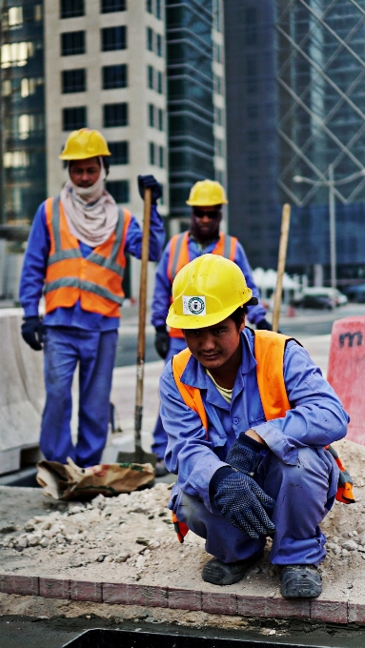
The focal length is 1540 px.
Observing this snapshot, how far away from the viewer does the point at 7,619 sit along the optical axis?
5701 mm

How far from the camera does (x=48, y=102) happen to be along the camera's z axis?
16096mm

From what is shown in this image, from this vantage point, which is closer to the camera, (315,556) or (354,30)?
(315,556)

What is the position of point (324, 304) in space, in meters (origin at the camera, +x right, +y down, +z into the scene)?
(2.33, -0.32, 25.26)

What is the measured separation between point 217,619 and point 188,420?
74 cm

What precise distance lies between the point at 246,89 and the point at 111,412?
359 cm

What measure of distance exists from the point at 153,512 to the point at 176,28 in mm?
6594

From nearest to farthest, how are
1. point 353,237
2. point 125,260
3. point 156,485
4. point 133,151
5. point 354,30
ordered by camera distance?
point 156,485 < point 125,260 < point 354,30 < point 353,237 < point 133,151

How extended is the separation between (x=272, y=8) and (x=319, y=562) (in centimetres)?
729

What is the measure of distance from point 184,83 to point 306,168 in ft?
6.38

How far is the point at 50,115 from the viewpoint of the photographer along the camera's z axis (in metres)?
16.6

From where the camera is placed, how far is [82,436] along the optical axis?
9.61 metres

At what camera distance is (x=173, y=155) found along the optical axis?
60.4 feet

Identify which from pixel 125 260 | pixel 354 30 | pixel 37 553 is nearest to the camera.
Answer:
pixel 37 553

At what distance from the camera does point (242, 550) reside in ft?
19.0

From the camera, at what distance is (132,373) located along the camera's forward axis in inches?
838

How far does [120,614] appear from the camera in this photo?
5.73 metres

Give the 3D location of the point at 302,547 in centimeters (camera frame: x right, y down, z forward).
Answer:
(44, 81, 560)

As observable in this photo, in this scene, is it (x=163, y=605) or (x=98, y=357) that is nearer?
(x=163, y=605)

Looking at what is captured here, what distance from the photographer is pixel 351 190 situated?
1296 centimetres

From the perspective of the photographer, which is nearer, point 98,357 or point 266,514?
point 266,514

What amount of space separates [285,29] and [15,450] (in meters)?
4.47

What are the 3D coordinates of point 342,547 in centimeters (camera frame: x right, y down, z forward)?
(65, 91, 625)
